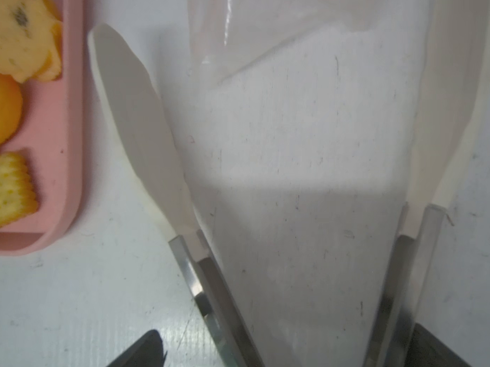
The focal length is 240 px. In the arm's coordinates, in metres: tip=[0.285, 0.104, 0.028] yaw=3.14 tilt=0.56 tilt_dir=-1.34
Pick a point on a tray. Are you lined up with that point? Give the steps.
Tray: at (47, 140)
Spot straight below the gripper: (279, 324)
Offset right in the image ≈ -0.126 m
Offset up in the image ≈ 0.086 m
Image right, in the arm's axes = (cos(yaw), sin(yaw)) = (cos(3.14), sin(3.14)) = (-1.000, 0.002)
Image up, in the arm's axes = (-sin(yaw), cos(yaw)) = (-0.002, -1.000)
Move = offset right × image right + offset up × image up = -0.126 × (-1.000, 0.002) + 0.086 × (-0.002, -1.000) = (0.126, -0.086) m
Target = tip + move = (0.285, 0.104) + (0.126, -0.086) = (0.411, 0.018) m
Distance to move = √(0.126² + (-0.086)²) = 0.153 m
Lined up (within 0.02 m)? 0.153 ≥ 0.02, so no
